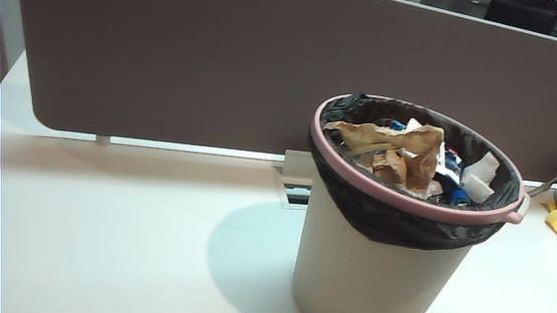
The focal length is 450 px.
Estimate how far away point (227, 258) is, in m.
0.668
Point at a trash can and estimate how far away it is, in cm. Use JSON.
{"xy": [380, 250], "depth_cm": 48.2}
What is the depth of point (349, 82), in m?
0.823
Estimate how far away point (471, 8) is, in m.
3.865
